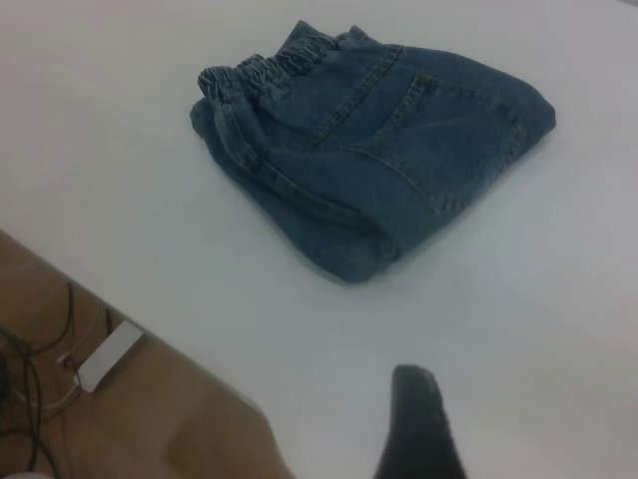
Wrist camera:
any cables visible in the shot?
yes, at the lower left
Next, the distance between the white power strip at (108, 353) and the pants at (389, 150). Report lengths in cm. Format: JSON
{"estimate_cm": 120.2}
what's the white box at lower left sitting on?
the brown floor
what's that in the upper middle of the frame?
It's a folded piece of blue denim clothing with a gathered waistband.
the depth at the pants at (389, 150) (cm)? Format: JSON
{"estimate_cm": 49.7}
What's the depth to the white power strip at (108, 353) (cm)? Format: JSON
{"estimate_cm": 149.9}
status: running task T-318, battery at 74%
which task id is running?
The running task is T-318.
